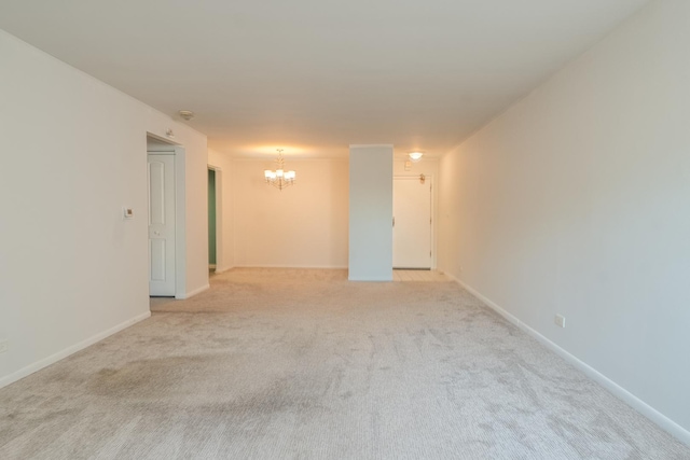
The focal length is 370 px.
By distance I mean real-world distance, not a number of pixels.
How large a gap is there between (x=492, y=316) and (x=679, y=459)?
258 cm

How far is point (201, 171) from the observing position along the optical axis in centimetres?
565

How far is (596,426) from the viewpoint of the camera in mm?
2104

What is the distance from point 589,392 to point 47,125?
14.5ft

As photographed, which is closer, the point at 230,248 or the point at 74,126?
the point at 74,126

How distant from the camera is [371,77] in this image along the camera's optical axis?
329 cm

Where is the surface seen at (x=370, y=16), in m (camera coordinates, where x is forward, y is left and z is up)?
(2.33, -0.16, 1.33)

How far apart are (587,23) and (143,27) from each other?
9.53 feet

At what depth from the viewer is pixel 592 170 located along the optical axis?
2723 mm

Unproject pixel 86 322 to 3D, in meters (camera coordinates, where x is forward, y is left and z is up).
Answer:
(3.35, 2.32, -0.83)

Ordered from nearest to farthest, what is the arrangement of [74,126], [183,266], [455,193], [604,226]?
[604,226]
[74,126]
[183,266]
[455,193]

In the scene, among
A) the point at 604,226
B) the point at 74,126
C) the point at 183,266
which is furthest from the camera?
the point at 183,266

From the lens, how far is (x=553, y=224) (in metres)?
3.28

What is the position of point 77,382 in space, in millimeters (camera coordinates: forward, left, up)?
(2623, 1887, -1078)

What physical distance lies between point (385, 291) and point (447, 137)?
2.62 meters

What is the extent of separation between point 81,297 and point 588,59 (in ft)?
15.0

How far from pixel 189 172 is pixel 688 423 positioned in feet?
18.0

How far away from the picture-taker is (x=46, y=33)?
2602 millimetres

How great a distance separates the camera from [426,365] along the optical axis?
2945mm

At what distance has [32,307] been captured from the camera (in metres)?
2.80

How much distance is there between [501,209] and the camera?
446cm

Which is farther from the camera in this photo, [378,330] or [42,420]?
[378,330]

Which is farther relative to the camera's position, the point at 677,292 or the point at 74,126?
the point at 74,126
